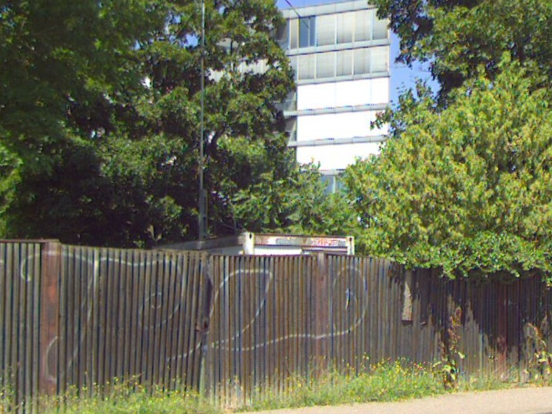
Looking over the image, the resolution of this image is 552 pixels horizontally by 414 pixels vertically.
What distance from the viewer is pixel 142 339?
33.7 feet

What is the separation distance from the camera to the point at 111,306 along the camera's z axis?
1006cm

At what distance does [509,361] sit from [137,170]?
1666cm

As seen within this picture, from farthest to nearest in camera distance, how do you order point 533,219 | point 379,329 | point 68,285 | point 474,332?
point 533,219 > point 474,332 > point 379,329 > point 68,285

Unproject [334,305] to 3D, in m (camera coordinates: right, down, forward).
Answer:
(0.88, 1.41, 12.08)

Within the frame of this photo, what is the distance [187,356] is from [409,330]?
396cm

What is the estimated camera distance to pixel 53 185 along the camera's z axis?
33.6 m

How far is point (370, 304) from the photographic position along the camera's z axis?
12.5 m

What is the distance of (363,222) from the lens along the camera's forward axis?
21.5m

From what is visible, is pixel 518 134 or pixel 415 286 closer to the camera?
pixel 415 286

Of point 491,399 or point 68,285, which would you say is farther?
point 491,399

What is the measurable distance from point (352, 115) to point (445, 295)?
6692 centimetres

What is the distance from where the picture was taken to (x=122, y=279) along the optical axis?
10.1 meters

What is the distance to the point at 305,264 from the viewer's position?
38.7 feet

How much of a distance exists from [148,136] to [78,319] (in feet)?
65.2

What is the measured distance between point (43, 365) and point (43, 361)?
0.03 metres

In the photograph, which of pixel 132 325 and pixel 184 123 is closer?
pixel 132 325

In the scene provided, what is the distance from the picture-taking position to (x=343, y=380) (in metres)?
11.6

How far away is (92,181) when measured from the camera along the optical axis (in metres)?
28.8

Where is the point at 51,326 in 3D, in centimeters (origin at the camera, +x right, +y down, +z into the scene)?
(-262, 135, 966)

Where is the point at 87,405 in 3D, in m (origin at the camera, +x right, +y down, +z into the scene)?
(-2.18, 2.21, 9.48)

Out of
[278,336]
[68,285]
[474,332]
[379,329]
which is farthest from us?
[474,332]

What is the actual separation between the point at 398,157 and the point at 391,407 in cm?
924
